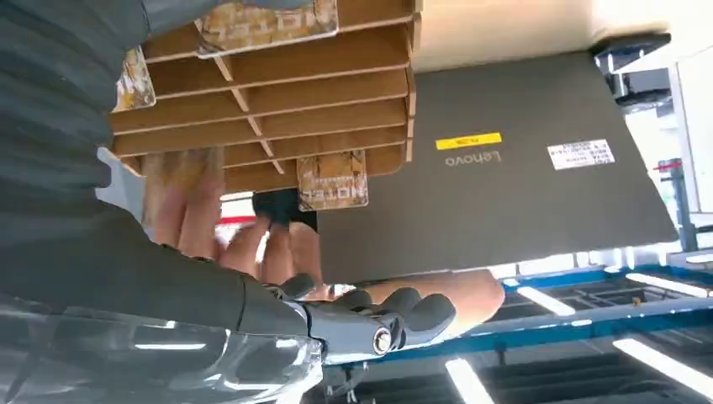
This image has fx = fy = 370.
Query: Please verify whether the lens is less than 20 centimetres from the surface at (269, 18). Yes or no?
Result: yes
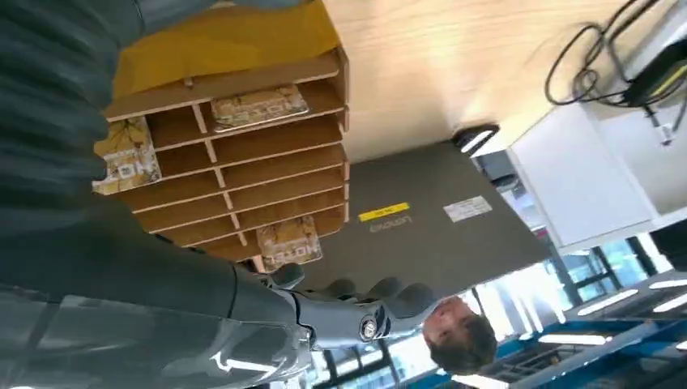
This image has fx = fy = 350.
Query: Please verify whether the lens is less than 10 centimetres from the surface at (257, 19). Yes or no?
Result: no
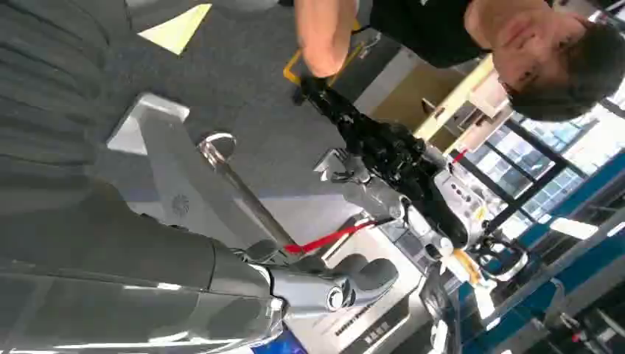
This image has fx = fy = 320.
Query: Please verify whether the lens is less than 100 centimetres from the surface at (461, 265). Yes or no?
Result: no
